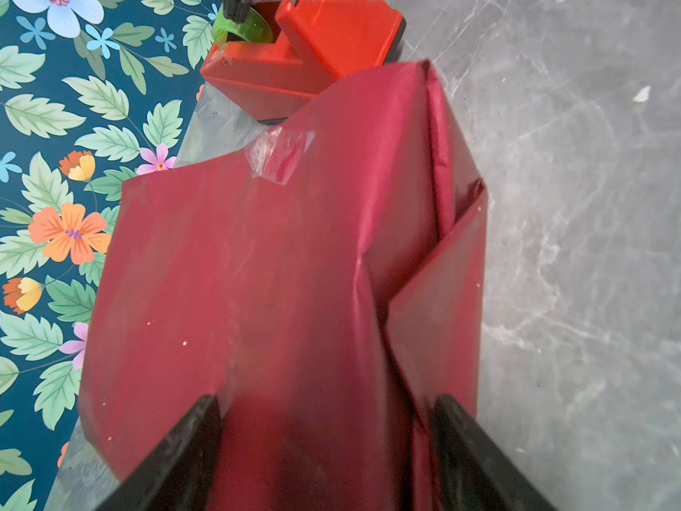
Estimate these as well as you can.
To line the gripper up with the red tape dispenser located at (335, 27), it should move one centimetre right and eleven centimetres up.
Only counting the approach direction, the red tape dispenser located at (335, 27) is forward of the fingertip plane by fourteen centimetres.
